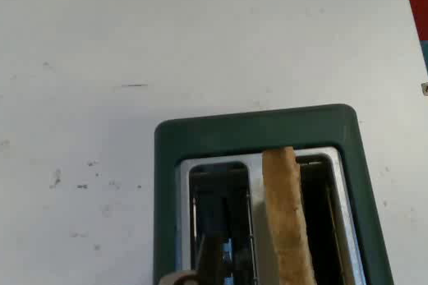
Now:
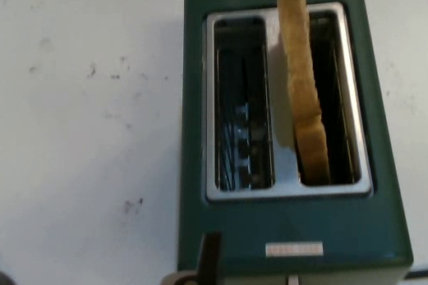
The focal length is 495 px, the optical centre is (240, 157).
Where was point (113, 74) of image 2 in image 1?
[80, 183]
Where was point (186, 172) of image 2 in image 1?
out of view
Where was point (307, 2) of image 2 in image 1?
[296, 145]
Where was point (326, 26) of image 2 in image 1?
[319, 168]
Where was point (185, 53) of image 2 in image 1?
[154, 209]
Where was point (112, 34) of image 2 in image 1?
[79, 134]
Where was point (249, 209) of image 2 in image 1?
out of view
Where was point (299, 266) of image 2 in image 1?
out of view
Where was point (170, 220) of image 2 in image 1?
out of view
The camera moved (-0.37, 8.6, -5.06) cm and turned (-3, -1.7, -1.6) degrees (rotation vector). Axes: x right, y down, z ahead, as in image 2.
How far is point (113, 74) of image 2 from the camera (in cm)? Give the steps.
Match in image 1: (80, 183)
Lens distortion: small
Without the rotation = (80, 183) rotated by (3, 1.7, 1.6) degrees = (96, 153)
Parallax in y = 153 - 74 = 79 px
Pixels from centre = 153 - 157 = -4 px
Depth = (focal length × move down - pixels from centre × move ahead) / parallax = (495 × 8.6 - (-4) × (-5.06)) / 79 = (4257 - 20.24) / 79 = 4236.76 / 79 = 53.6 cm
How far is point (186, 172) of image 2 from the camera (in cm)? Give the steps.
Match in image 1: out of view, so can't triangulate
Depth ≈ 29.5 cm
